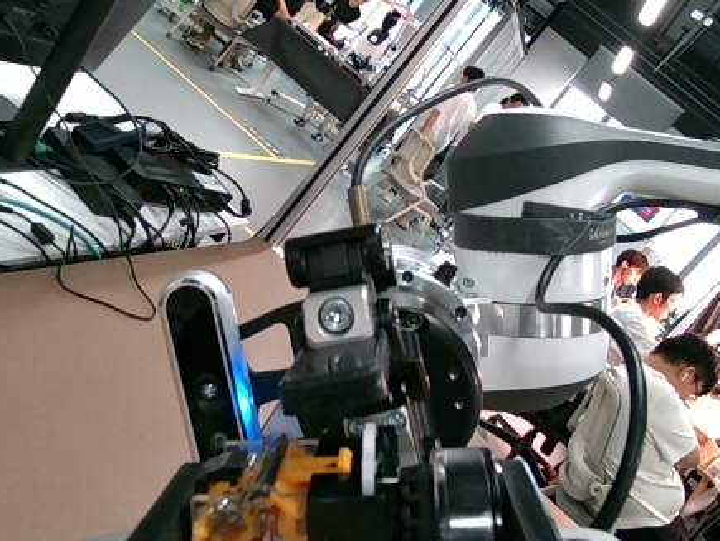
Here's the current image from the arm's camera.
Which sits further from the lens, the surface at <19, 464> or the surface at <106, 427>? Format: JSON
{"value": "surface at <106, 427>"}

Report the point-to-point distance between the surface at <616, 326> and the surface at <19, 464>. (in cm) Format: JSON
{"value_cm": 50.0}

What's the distance to the surface at <85, 182> from the camera position, in cm? Format: JSON
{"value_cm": 98.2}

Is the surface at <616, 326> less than 20 centimetres from the camera? Format: JSON
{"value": false}

How far does the surface at <95, 220> lie from the point of view of this shot, in cm? Format: JSON
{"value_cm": 94.8}

What distance separates the surface at <436, 40> from the camera, in cm? Format: JSON
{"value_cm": 115.1}

Camera distance of the surface at <90, 225>, in cm? Format: JSON
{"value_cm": 93.7}

